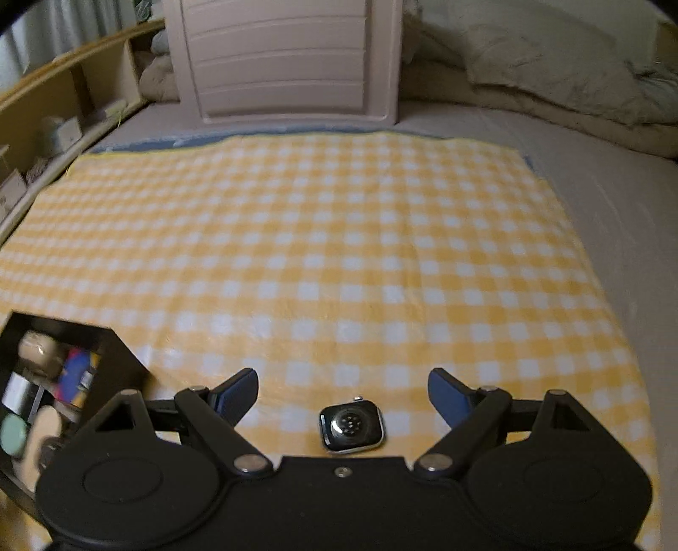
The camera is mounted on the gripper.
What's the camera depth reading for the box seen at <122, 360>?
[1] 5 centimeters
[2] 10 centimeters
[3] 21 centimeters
[3]
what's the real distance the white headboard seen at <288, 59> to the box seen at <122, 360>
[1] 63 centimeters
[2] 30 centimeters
[1]
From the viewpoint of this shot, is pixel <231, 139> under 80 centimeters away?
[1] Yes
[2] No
[1]
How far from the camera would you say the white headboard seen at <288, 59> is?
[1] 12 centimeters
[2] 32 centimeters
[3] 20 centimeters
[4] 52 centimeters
[4]
